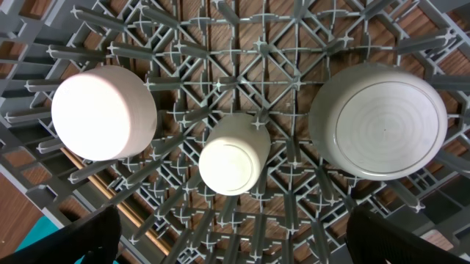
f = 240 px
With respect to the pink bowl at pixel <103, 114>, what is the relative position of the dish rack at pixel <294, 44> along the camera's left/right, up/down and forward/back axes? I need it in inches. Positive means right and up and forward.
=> (8.4, 3.3, 1.1)
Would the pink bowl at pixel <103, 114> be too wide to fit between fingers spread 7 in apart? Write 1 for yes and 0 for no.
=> 0
